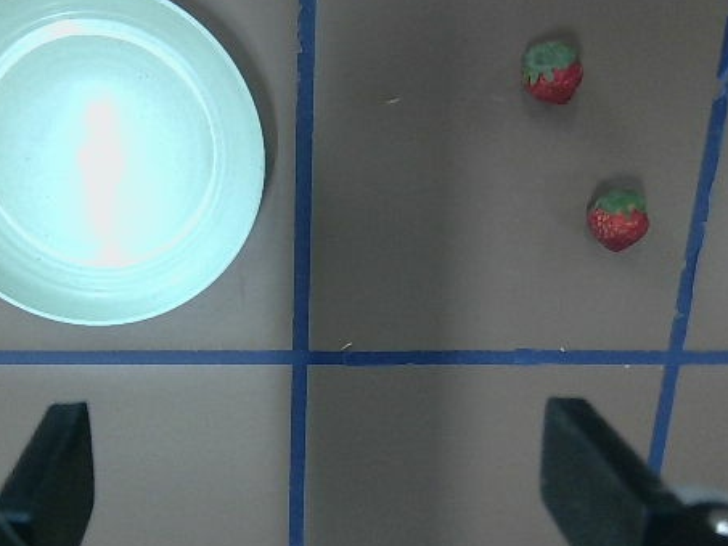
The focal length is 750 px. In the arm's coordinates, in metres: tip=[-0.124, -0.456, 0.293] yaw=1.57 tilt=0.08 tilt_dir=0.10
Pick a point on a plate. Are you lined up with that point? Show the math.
Plate: pixel (85, 142)
Spot straight below the gripper: (288, 158)
Offset right in the picture ≈ -0.118 m
Offset up in the picture ≈ 0.013 m
Picture right, in the arm's axes = (cos(yaw), sin(yaw)) = (cos(1.57), sin(1.57)) = (0.001, 1.000)
Picture up, in the arm's axes = (-sin(yaw), cos(yaw)) = (-1.000, 0.001)
Move = offset right × picture right + offset up × picture up = -0.118 × (0.001, 1.000) + 0.013 × (-1.000, 0.001) = (-0.013, -0.118) m
New position = tip + move = (-0.124, -0.456) + (-0.013, -0.118) = (-0.137, -0.574) m
Distance to move = √((-0.013)² + (-0.118)²) = 0.119 m
Lined up (within 0.02 m)? 0.119 ≥ 0.02, so no
